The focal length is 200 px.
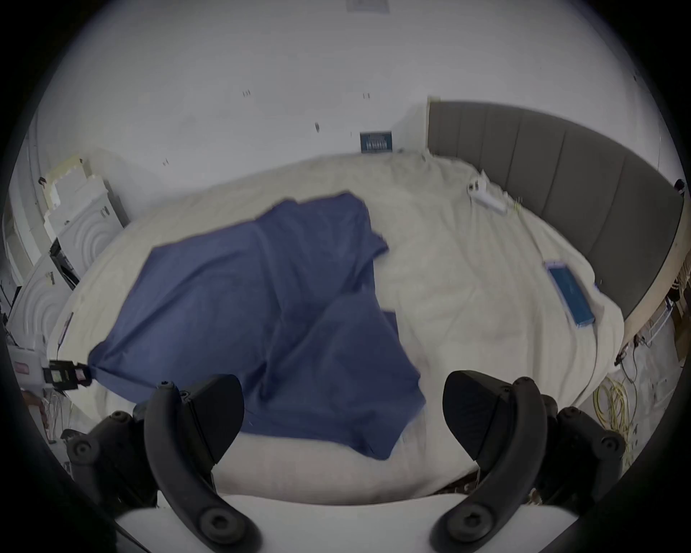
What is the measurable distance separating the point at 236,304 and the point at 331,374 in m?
0.19

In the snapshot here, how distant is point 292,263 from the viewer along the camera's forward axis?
33.6cm

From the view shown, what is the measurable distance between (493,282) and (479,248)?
0.267 feet

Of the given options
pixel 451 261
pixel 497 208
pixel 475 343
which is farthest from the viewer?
pixel 497 208

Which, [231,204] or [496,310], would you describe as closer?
[496,310]

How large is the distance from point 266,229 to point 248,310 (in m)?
0.20

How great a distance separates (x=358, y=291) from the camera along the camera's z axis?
11.18 inches

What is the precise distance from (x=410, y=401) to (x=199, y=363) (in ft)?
0.86

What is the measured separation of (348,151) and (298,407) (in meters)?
1.16

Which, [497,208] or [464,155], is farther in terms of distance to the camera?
[464,155]

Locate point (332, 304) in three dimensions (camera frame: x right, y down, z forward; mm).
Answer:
(-17, 35, 257)

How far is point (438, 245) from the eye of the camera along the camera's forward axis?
33.7 centimetres

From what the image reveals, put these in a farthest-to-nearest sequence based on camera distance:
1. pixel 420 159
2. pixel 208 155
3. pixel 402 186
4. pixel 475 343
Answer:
1. pixel 208 155
2. pixel 420 159
3. pixel 402 186
4. pixel 475 343

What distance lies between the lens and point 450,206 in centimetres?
42.2

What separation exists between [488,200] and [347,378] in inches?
20.32

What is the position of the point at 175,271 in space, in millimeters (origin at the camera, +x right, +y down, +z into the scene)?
(-390, -13, 362)

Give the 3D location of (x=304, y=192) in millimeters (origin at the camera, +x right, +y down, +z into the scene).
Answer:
(-122, -250, 562)

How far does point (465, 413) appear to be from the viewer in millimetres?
64

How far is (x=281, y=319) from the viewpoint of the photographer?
26.4cm

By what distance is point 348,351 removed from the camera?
20.9 centimetres

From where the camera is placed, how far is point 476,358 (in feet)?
0.64

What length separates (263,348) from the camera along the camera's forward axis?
235mm

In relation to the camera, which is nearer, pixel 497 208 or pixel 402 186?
pixel 497 208
